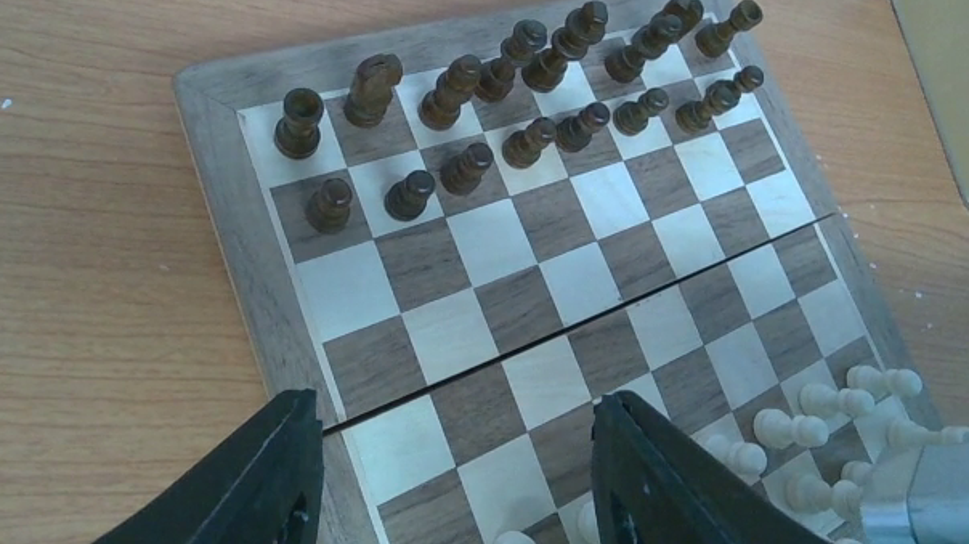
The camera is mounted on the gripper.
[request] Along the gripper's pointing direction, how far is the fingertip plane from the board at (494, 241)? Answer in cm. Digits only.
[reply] 15.2
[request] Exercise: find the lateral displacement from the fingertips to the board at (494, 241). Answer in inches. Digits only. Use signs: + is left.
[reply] -0.6
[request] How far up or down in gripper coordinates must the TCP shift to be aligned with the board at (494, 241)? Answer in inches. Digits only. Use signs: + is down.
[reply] 1.9
